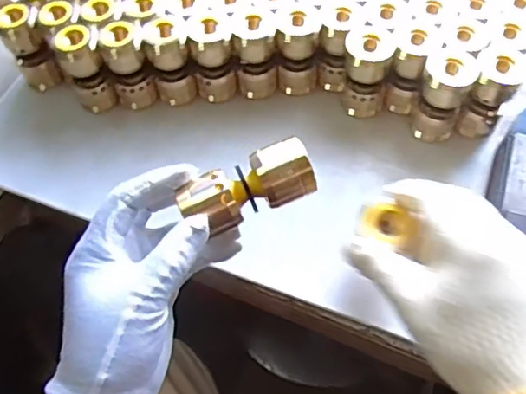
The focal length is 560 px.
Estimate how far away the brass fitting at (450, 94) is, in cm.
52.6
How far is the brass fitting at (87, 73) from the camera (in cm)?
55.9
